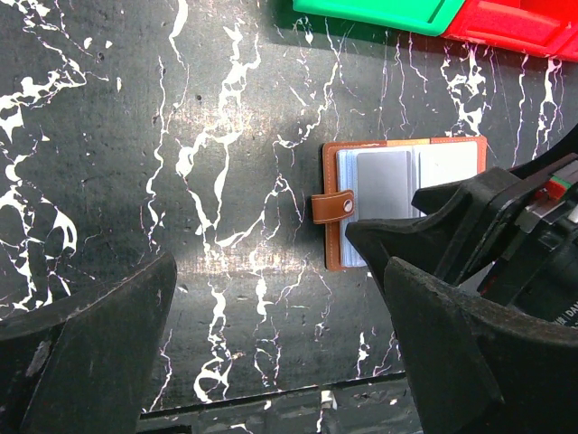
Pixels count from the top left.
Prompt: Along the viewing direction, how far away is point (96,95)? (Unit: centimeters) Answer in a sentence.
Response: The estimated depth of point (96,95) from the camera is 22.3 cm.

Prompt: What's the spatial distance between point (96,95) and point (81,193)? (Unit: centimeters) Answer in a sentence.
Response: Point (81,193) lies at a distance from point (96,95) of about 6.3 cm.

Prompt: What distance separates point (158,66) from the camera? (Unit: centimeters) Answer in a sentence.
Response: The camera sees point (158,66) at a depth of 23.3 cm.

